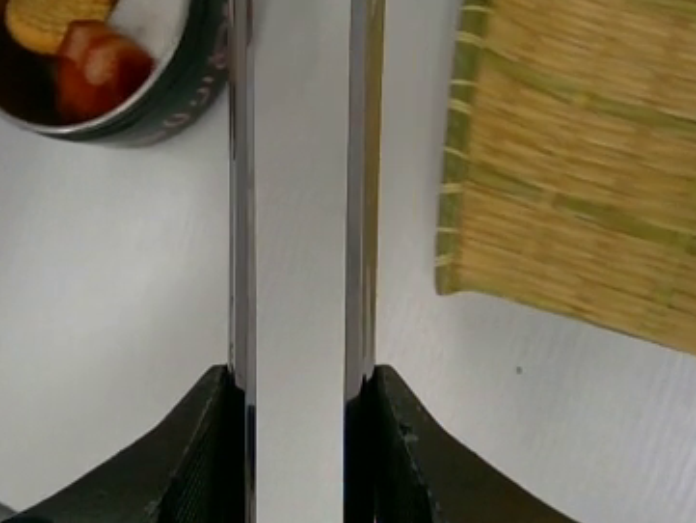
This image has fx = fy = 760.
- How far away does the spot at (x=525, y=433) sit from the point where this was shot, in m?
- The camera is 0.327 m from the spot at (x=525, y=433).
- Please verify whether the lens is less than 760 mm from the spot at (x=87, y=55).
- Yes.
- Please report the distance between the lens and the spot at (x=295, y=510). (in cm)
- 35.2 cm.
